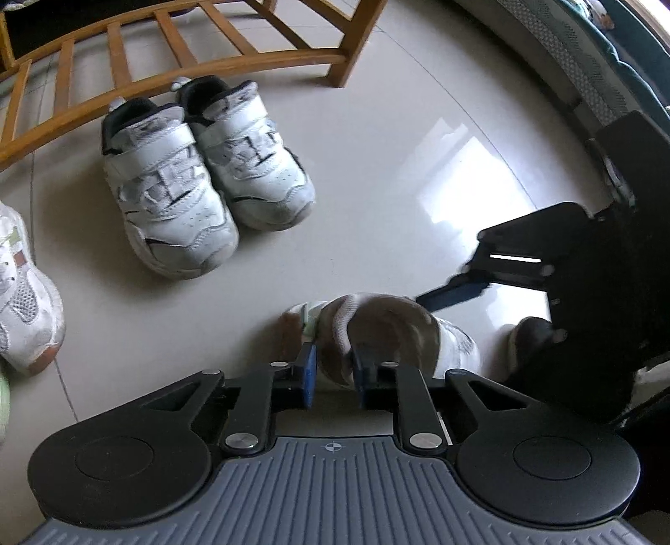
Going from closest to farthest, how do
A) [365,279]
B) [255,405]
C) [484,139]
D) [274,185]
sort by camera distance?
[255,405] → [274,185] → [365,279] → [484,139]

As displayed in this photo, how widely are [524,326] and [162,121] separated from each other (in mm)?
363

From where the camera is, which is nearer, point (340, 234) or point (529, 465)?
point (529, 465)

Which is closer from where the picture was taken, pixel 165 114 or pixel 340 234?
pixel 165 114

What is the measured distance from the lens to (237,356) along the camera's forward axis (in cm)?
20.8

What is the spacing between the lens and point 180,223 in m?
0.188

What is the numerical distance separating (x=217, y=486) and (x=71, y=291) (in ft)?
0.731

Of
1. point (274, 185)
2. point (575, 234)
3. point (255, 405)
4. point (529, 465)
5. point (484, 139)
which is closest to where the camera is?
point (529, 465)

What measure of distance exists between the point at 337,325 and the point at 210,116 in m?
0.158

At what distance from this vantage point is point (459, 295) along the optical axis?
211mm

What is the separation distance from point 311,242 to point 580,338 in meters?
0.204

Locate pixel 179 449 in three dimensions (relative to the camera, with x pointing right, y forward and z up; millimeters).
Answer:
(-33, 56, -37)

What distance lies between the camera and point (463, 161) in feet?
1.202

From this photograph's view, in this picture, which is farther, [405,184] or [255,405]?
[405,184]

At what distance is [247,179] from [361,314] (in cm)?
12.5

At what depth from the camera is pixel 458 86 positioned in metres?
0.451

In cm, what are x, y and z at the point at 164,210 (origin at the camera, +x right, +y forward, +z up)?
(-11.0, 18.4, 4.4)

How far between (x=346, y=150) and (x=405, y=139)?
0.086 metres

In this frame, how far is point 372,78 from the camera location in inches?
14.56

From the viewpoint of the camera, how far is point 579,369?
115 millimetres

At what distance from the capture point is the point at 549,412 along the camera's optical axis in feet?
0.206

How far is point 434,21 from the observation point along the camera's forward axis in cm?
57.8

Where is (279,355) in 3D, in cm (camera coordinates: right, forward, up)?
(-3.8, 21.8, -5.5)
